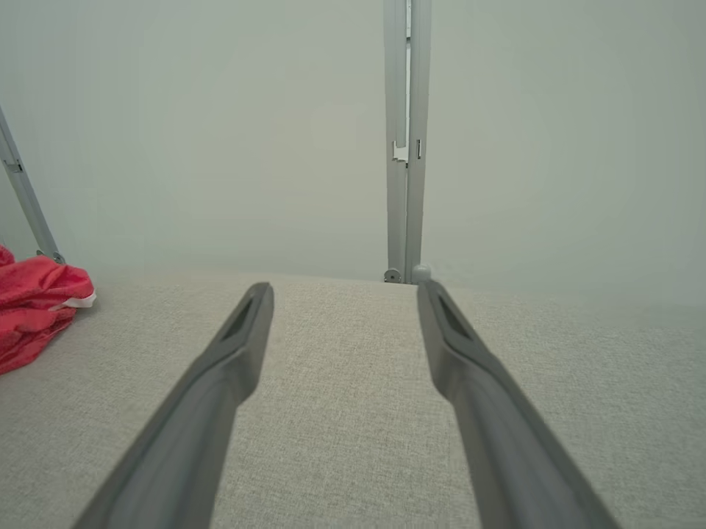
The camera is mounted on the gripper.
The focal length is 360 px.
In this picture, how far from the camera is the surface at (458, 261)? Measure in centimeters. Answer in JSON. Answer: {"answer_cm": 76.3}
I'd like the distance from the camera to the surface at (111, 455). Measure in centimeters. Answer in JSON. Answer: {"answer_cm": 24.8}
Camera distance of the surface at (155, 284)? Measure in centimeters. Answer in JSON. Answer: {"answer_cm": 49.3}
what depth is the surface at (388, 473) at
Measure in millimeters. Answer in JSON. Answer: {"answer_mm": 233}
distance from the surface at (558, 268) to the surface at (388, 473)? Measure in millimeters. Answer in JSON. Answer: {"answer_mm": 628}
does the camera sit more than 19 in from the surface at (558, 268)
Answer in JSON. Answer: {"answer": true}
